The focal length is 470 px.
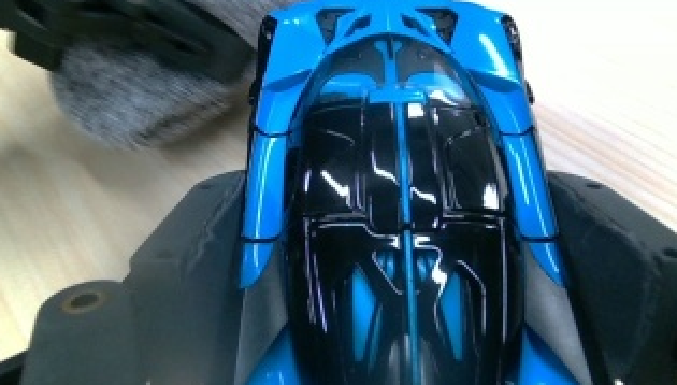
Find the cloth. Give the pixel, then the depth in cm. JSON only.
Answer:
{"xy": [132, 100], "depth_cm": 17.0}

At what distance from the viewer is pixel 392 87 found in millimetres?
83

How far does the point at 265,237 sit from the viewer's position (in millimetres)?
77

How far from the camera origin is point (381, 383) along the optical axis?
0.068 meters

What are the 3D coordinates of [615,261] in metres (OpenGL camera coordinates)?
(0.042, -0.011, -0.070)

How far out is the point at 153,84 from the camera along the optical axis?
0.564ft

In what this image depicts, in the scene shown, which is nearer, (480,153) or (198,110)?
(480,153)

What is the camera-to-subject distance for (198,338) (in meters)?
0.069

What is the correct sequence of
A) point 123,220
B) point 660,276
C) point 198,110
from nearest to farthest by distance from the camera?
1. point 660,276
2. point 198,110
3. point 123,220

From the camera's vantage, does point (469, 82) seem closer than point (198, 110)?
Yes

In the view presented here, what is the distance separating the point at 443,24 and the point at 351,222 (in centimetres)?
4.6

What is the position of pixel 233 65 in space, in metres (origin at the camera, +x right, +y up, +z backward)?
(-0.040, 0.049, -0.178)

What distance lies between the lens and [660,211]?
16.9cm

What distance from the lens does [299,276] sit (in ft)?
0.242

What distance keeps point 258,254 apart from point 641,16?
0.238 meters

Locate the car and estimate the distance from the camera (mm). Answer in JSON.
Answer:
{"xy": [402, 196], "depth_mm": 75}

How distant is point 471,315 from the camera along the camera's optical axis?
7.1 cm

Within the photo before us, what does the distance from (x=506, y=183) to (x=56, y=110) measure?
10.06 inches

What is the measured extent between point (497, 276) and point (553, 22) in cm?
20.2
